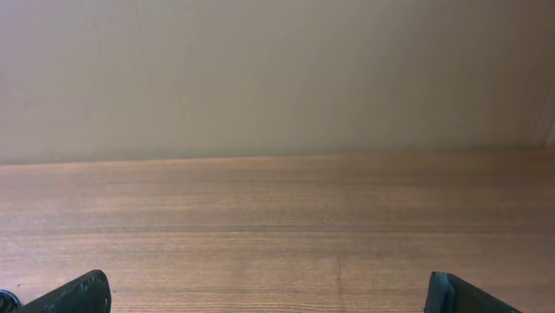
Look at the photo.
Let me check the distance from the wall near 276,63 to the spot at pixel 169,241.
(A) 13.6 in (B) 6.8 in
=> (A) 13.6 in
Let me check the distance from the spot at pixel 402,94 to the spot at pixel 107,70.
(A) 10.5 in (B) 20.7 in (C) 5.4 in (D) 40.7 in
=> (B) 20.7 in
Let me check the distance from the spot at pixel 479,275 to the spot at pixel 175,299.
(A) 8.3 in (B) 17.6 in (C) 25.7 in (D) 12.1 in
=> (D) 12.1 in
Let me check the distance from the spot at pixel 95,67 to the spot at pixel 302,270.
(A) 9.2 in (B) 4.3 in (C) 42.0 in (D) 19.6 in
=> (D) 19.6 in
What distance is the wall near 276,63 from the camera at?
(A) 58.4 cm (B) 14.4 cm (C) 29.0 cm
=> (A) 58.4 cm
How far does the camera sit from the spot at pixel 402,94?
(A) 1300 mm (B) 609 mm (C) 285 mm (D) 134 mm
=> (B) 609 mm
